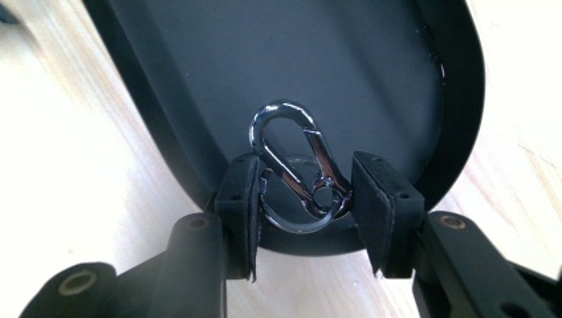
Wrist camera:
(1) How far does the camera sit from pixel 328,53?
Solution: It's roughly 6.2 inches from the lens.
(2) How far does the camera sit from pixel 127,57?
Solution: It's roughly 6.1 inches from the lens.
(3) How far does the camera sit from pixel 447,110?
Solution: It's roughly 6.2 inches from the lens.
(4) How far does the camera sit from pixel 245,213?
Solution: It's roughly 3.0 inches from the lens.
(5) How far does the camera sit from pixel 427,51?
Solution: It's roughly 6.2 inches from the lens.
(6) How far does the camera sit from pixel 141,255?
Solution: It's roughly 6.3 inches from the lens.
